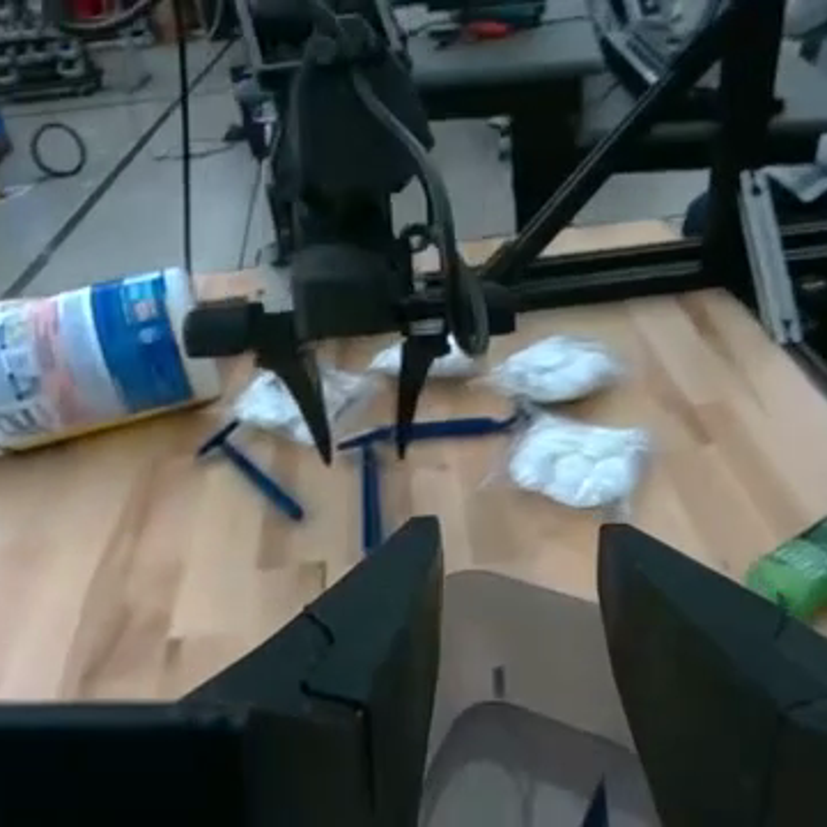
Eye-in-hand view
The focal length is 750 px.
| sensor-to-small green bottle distance (cm) | 38.0 |
| the small green bottle lateral offset from the fingertips (cm) | right by 17.8 |
| Image-frame vertical shift to point the gripper at the small green bottle | down |
